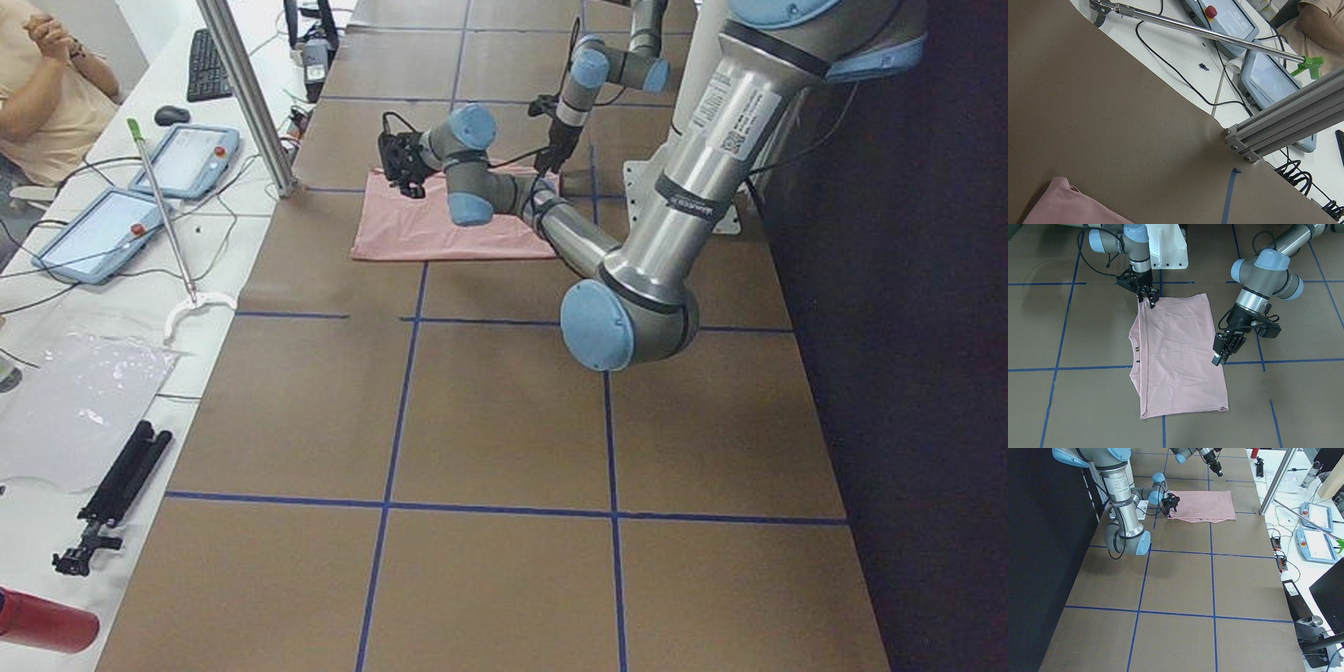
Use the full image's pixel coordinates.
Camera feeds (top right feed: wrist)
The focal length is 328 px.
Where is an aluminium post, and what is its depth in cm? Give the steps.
Pixel: (1307, 107)
Endpoints: (1313, 81), (1336, 123)
Apparent size = sqrt((1336 - 1313)**2 + (123 - 81)**2) = 48 px
True size ~ 6.4 cm
Distance = focal length * true size / apparent size = 328 * 6.4 / 48 = 43.7 cm
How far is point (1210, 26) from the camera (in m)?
0.783
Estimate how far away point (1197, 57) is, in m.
0.759
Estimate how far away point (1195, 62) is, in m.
0.750
